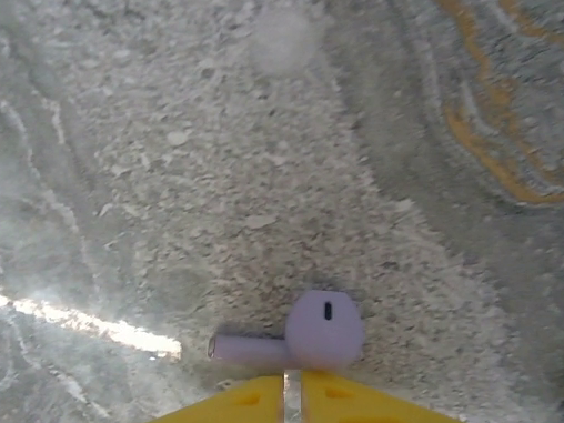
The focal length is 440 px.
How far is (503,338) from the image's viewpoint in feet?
0.312

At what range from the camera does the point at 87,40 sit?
0.267 ft

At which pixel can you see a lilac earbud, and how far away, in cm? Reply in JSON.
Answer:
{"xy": [313, 334], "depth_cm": 8.9}

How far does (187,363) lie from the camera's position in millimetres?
97

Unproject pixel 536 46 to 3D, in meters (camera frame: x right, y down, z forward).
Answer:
(0.048, -0.031, 0.081)

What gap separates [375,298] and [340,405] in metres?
0.027

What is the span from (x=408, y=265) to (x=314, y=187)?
0.086 feet

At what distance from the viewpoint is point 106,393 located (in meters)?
0.098

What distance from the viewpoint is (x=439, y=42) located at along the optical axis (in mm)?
81

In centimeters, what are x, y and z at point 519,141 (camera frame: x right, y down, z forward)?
(4.7, -1.4, 8.5)

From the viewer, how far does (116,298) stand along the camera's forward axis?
93mm

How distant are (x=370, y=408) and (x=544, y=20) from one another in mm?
77

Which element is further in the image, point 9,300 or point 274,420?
point 9,300

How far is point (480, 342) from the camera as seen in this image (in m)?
0.095

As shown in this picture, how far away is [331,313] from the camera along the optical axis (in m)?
0.090

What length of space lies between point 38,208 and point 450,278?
87 millimetres
